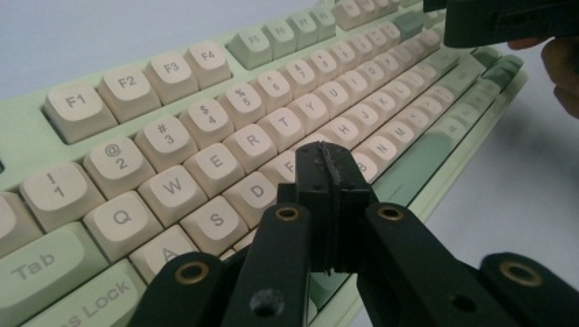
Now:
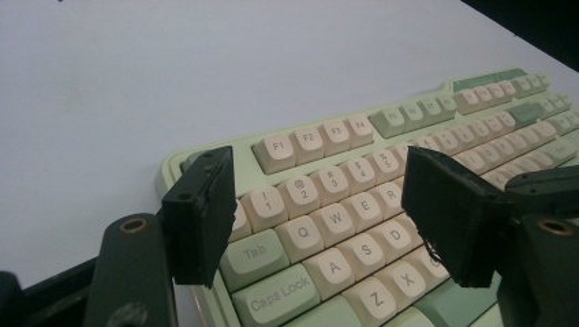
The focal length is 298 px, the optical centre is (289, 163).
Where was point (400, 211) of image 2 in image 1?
[268, 159]
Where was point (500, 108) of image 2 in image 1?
[385, 19]
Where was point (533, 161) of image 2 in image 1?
[418, 74]
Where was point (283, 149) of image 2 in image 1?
[84, 104]
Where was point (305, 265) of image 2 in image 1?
[131, 259]
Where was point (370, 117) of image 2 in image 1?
[228, 45]
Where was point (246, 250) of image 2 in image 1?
[18, 267]
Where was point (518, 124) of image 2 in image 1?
[403, 35]
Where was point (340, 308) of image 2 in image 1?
hidden
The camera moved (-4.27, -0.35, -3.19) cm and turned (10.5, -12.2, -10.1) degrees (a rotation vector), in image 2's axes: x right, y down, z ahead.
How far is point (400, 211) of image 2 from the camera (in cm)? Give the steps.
Match in image 1: (268, 159)
Lens distortion: small
Without the rotation = (268, 159) rotated by (-10.5, 12.2, 10.1) degrees = (328, 216)
Disparity in x = 328 - 400 = -72 px
Pixels from centre = 328 - 289 = 39 px
Depth = (focal length × move right - pixels from centre × move ahead) / disparity = (298 × (-4.27) - 39 × (-3.19)) / (-72) = (-1272.46 - (-124.41)) / (-72) = -1148.05 / (-72) = 15.9 cm
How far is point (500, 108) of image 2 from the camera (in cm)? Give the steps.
Match in image 1: (385, 19)
Lens distortion: small
Without the rotation = (385, 19) rotated by (-10.5, 12.2, 10.1) degrees = (473, 95)
Disparity in x = 473 - 500 = -27 px
Pixels from centre = 473 - 289 = 184 px
Depth = (focal length × move right - pixels from centre × move ahead) / disparity = (298 × (-4.27) - 184 × (-3.19)) / (-27) = (-1272.46 - (-586.96)) / (-27) = -685.5 / (-27) = 25.4 cm
